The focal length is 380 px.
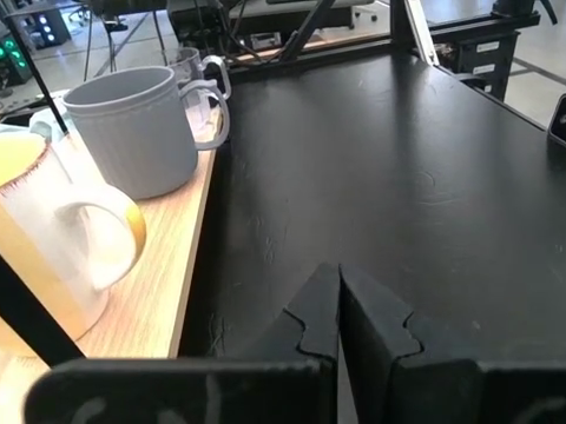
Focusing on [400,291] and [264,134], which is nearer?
[400,291]

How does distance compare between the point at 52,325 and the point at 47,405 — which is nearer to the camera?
the point at 47,405

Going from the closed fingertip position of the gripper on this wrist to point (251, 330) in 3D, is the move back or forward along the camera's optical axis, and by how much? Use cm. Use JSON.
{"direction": "forward", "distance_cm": 15.2}

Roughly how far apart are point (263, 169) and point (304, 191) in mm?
70

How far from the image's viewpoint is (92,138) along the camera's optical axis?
0.992 feet

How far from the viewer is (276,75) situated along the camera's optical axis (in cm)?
67.6

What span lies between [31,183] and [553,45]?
12.092 feet

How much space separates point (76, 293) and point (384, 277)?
7.85 inches

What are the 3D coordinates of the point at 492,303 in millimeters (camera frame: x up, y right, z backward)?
(-61, 140, -245)

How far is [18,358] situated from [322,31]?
0.886m

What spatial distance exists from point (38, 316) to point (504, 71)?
2.904 ft

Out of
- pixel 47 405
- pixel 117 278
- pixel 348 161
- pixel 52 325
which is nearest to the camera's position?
pixel 47 405

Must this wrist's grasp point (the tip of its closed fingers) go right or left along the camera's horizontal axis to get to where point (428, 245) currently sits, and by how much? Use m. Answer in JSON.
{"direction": "right", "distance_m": 0.100}

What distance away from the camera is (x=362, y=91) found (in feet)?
1.863

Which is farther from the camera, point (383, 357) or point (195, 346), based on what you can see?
point (195, 346)

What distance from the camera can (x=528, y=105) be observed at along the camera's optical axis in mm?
2134

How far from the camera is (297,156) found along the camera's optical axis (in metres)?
0.440

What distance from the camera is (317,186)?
38.6 cm

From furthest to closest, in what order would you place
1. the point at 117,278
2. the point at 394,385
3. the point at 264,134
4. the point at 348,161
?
the point at 264,134, the point at 348,161, the point at 117,278, the point at 394,385

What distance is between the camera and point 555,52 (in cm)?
271.8

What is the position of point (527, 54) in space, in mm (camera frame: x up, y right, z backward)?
(1184, 1840, -2756)

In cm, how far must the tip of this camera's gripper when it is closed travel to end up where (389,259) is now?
19.5

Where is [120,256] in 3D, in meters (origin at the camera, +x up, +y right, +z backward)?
(-0.026, -0.094, -0.227)

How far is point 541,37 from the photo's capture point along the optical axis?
118.69 inches

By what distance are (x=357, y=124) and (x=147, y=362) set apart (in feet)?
1.556

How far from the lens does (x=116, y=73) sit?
1.128 feet

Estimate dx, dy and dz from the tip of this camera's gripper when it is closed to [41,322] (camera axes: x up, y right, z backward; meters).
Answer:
(-0.013, -0.089, -0.009)
